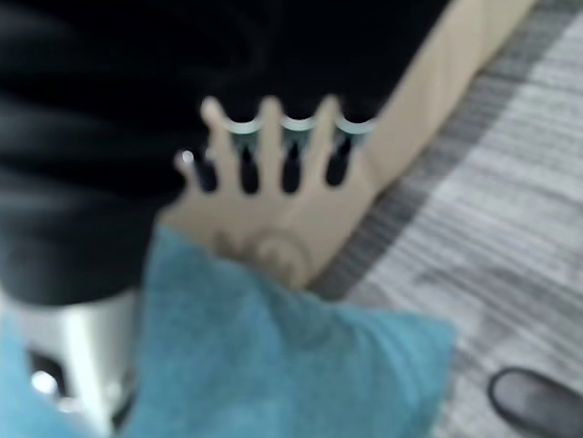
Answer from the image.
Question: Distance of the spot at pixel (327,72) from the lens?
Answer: 2.9 in

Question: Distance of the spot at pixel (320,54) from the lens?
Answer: 2.7 in

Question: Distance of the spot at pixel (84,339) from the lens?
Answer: 2.7 in

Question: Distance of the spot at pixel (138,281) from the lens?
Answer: 2.9 in

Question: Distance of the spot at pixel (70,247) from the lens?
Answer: 2.3 in

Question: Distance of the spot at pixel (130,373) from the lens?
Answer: 3.7 in

